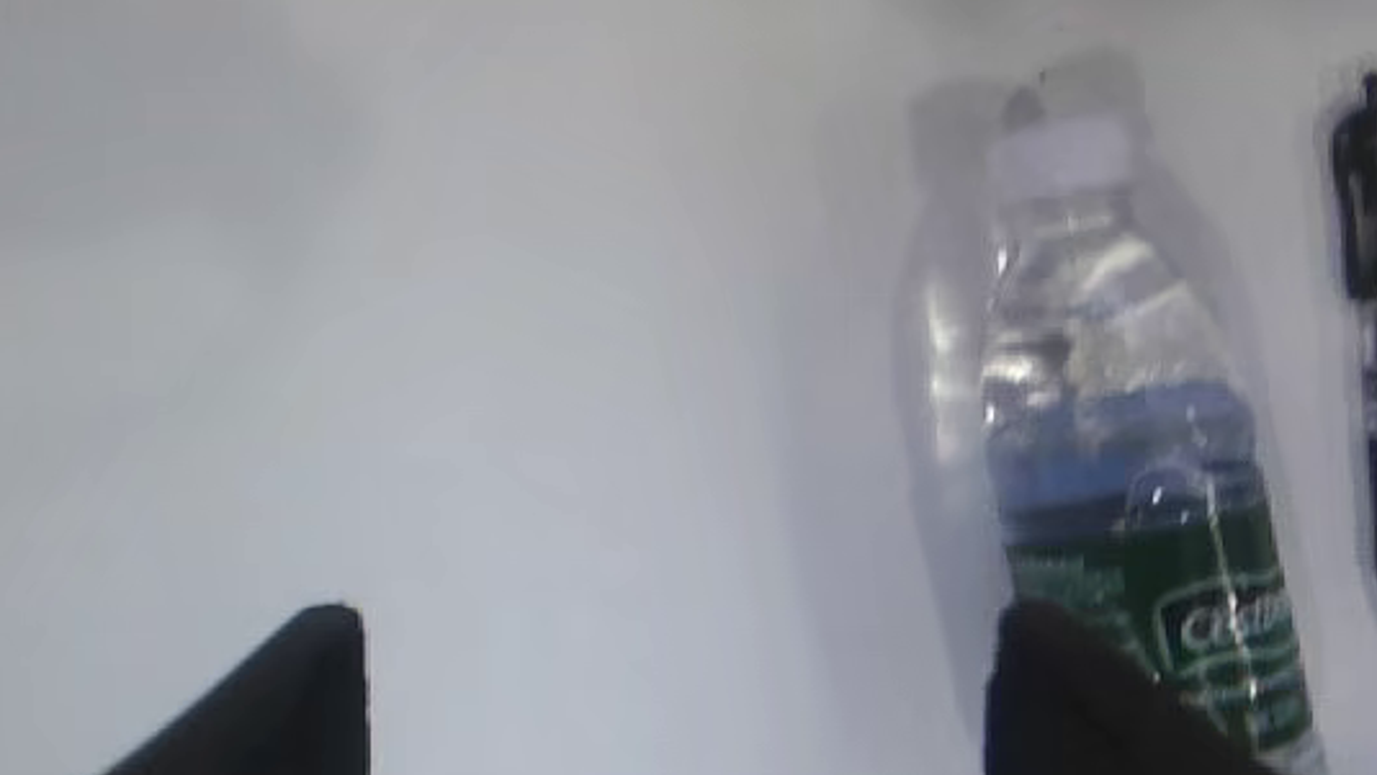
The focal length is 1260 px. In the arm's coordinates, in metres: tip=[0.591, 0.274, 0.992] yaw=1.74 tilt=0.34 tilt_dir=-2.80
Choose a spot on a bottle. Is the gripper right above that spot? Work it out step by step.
Bottle: at (1118, 415)
Spot straight below the gripper: (712, 449)
Gap right in the picture ≈ 0.090 m
Gap up in the picture ≈ 0.014 m
Picture right, in the arm's axes = (cos(yaw), sin(yaw)) = (cos(1.74), sin(1.74)) = (-0.168, 0.986)
Picture up, in the arm's axes = (-sin(yaw), cos(yaw)) = (-0.986, -0.168)
Move = gap right × picture right + gap up × picture up = 0.090 × (-0.168, 0.986) + 0.014 × (-0.986, -0.168) = (-0.029, 0.086) m
New position = tip + move = (0.591, 0.274) + (-0.029, 0.086) = (0.562, 0.360) m
Distance to move = √((-0.029)² + 0.086²) = 0.091 m
Lined up (within 0.02 m)? 0.091 ≥ 0.02, so no
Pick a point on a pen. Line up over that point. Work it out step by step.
Pen: at (1367, 142)
Spot straight below the gripper: (712, 449)
Gap right in the picture ≈ 0.162 m
Gap up in the picture ≈ 0.080 m
Picture right, in the arm's axes = (cos(yaw), sin(yaw)) = (cos(1.74), sin(1.74)) = (-0.168, 0.986)
Picture up, in the arm's axes = (-sin(yaw), cos(yaw)) = (-0.986, -0.168)
Move = gap right × picture right + gap up × picture up = 0.162 × (-0.168, 0.986) + 0.080 × (-0.986, -0.168) = (-0.106, 0.146) m
New position = tip + move = (0.591, 0.274) + (-0.106, 0.146) = (0.485, 0.420) m
Distance to move = √((-0.106)² + 0.146²) = 0.180 m
Lined up before moving (within 0.02 m)? 0.180 ≥ 0.02, so no
